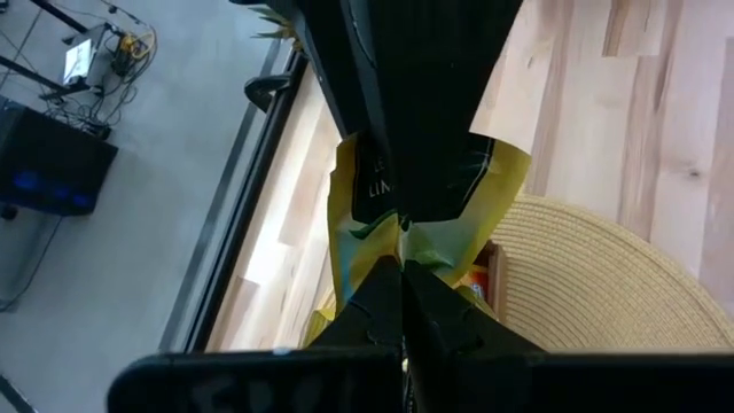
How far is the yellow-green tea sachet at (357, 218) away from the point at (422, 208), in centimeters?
1.8 centimeters
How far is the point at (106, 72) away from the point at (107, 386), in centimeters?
223.5 centimeters
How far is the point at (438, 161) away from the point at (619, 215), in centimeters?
28.4 centimeters
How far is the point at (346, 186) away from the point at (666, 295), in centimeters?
29.1 centimeters
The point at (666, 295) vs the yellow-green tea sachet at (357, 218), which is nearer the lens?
The yellow-green tea sachet at (357, 218)
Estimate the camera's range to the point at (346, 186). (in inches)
3.9 inches
